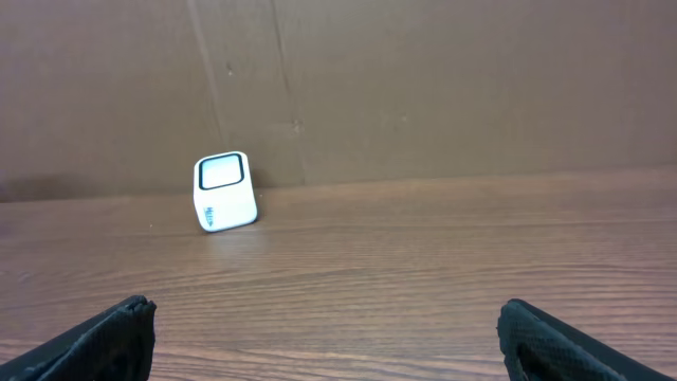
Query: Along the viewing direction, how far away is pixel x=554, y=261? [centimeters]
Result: Roughly 37.4 centimeters from the viewpoint.
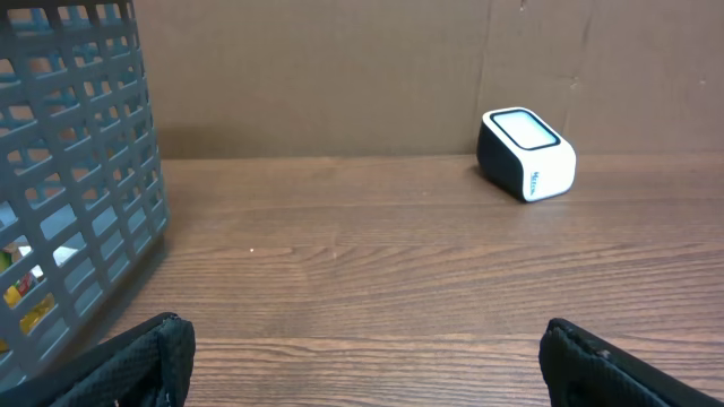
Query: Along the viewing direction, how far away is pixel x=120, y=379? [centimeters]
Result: Roughly 7.1 centimeters from the viewpoint.
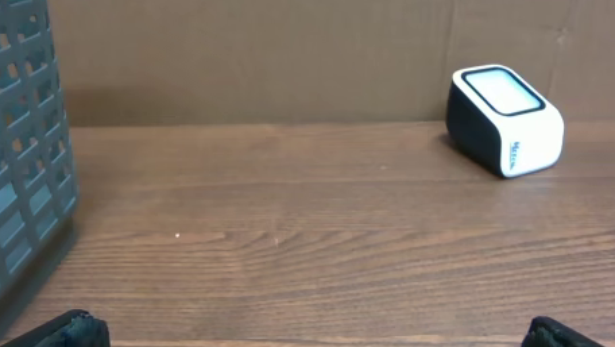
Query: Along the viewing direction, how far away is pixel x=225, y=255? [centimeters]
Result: Roughly 37.8 centimeters from the viewpoint.
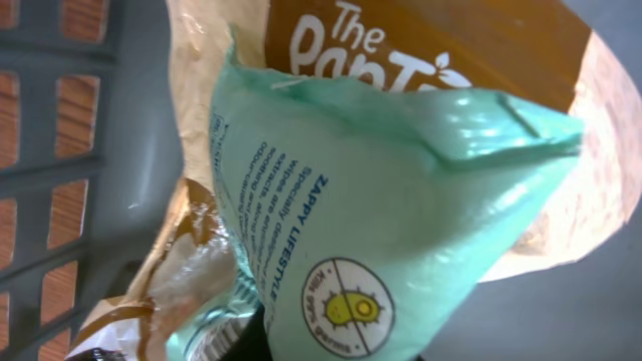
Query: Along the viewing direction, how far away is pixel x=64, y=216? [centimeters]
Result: Roughly 11.4 centimeters from the viewpoint.
